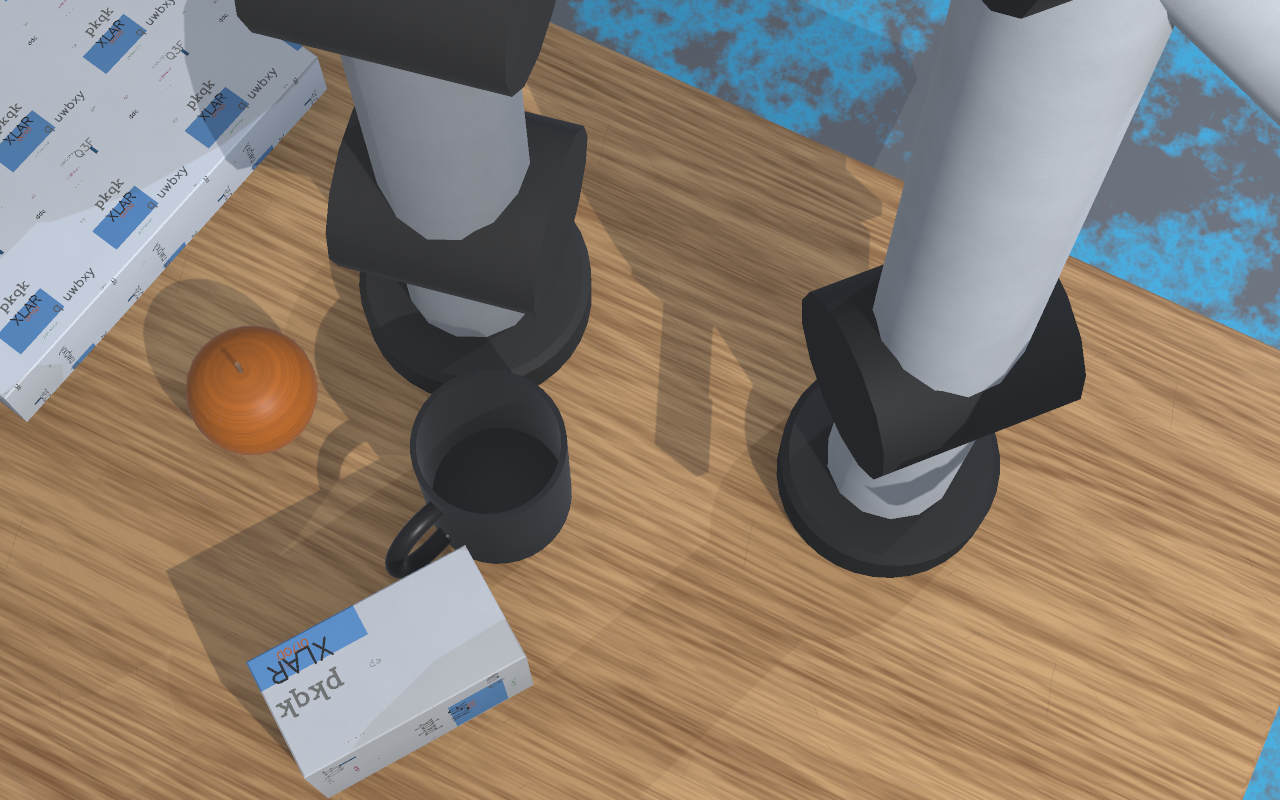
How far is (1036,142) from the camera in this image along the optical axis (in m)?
0.60

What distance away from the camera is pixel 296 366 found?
0.99m

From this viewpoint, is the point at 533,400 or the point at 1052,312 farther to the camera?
the point at 533,400

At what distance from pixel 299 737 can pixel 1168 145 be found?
1.18 metres

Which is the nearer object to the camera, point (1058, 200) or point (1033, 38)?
point (1033, 38)

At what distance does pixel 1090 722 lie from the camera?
3.253ft

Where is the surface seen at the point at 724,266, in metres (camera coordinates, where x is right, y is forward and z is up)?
(0.047, 1.069, 0.074)

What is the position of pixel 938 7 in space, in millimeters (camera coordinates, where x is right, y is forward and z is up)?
(285, 1851, 375)

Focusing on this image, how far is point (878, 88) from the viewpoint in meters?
1.82

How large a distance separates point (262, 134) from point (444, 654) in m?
0.33

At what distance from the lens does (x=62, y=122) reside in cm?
105.0

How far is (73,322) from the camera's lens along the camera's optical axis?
101.4 centimetres

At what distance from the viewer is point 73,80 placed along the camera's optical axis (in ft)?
3.47

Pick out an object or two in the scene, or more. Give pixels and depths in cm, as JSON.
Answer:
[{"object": "mug", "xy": [486, 470], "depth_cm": 102.7}]

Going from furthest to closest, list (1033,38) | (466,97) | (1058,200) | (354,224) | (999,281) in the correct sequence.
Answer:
1. (354,224)
2. (466,97)
3. (999,281)
4. (1058,200)
5. (1033,38)

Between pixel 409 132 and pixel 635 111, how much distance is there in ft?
1.07

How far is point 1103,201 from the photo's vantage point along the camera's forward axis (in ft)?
5.87

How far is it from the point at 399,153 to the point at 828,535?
31.3 cm
